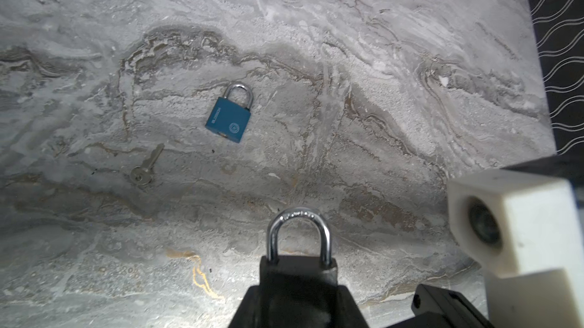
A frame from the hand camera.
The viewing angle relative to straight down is 20 degrees.
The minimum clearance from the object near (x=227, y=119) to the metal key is 4.4 cm.
